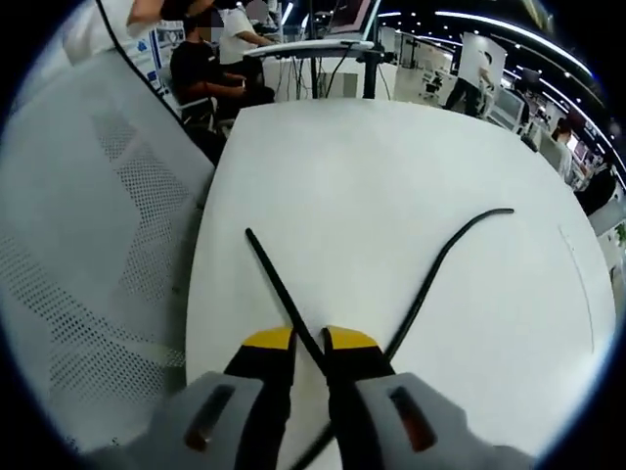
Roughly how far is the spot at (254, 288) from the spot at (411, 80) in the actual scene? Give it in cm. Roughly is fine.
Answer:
Roughly 513 centimeters in a straight line.
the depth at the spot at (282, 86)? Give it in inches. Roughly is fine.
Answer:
It's about 56 inches away.
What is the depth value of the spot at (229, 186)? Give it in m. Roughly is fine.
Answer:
About 0.21 meters from the camera.
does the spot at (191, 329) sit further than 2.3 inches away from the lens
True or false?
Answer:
True
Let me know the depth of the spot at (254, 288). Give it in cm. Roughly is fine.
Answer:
Maybe 14 centimeters.
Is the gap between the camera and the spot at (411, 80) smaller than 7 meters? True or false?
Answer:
True
